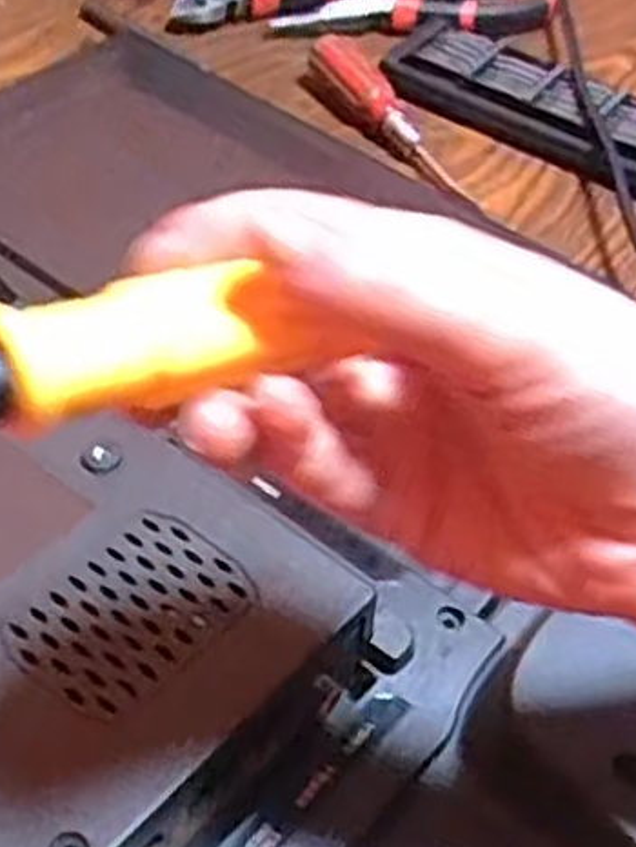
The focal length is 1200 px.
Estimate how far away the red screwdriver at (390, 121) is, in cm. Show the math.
Edge pixels: (309, 51), (482, 211)
True size parallel to the image plane ≈ 11.6 cm
Apparent size = √((482 − 309)² + (211 − 51)²) = 236 px
Depth = focal length × true size ÷ apparent size = 1200 × 11.6 ÷ 236 = 59.0 cm
